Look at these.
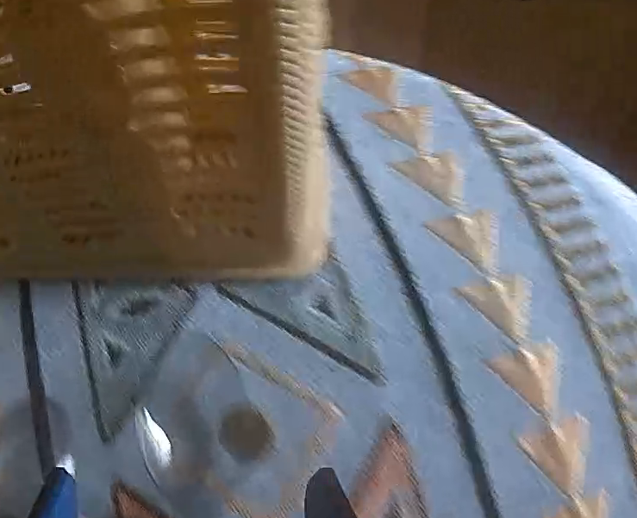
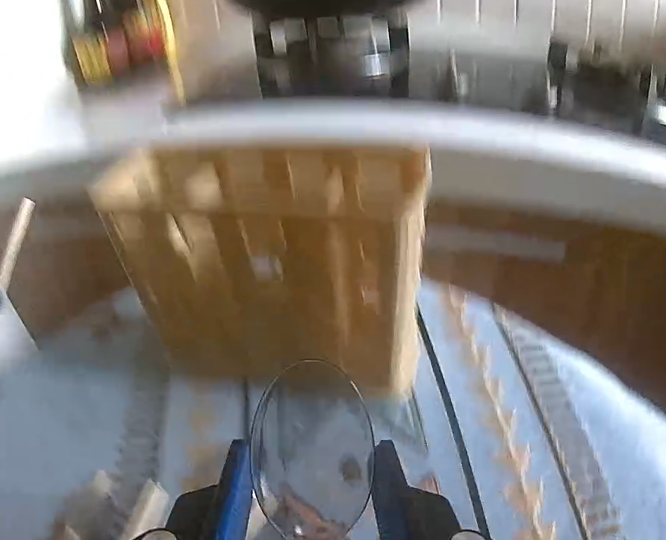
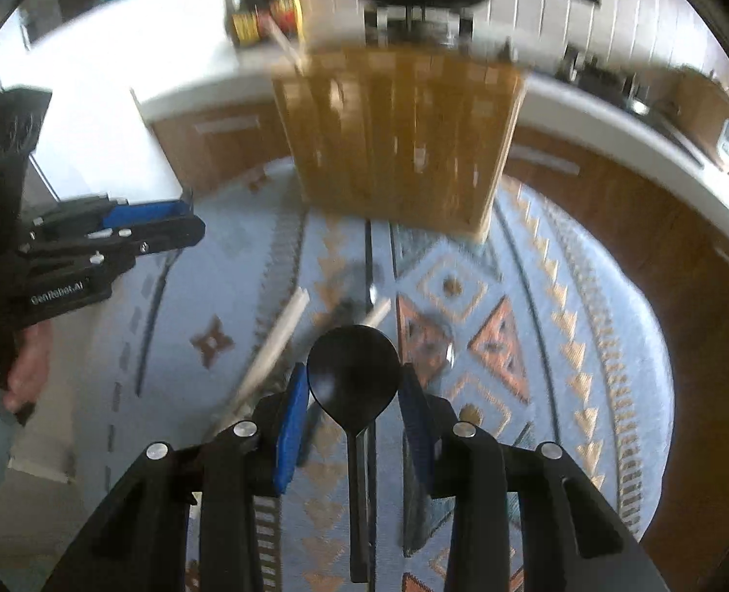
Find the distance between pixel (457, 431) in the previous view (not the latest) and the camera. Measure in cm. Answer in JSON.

{"result_cm": 27.2}

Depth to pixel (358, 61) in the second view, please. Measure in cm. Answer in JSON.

{"result_cm": 58.9}

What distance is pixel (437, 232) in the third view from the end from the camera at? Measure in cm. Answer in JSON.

{"result_cm": 19.3}

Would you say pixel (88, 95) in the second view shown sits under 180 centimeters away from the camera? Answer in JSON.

{"result": true}

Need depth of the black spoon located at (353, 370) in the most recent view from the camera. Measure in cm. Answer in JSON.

{"result_cm": 11.0}

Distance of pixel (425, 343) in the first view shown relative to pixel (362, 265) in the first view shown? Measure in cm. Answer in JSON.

{"result_cm": 3.5}

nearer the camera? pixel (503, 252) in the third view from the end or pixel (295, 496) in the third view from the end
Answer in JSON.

{"result": "pixel (295, 496) in the third view from the end"}

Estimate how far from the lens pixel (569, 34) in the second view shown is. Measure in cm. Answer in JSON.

{"result_cm": 74.9}

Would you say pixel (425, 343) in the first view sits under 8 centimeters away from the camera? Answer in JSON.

{"result": false}

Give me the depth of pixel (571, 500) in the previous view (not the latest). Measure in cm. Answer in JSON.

{"result_cm": 22.4}

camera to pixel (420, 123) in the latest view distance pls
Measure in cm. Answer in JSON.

{"result_cm": 17.5}

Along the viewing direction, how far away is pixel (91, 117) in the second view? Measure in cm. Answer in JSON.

{"result_cm": 58.1}

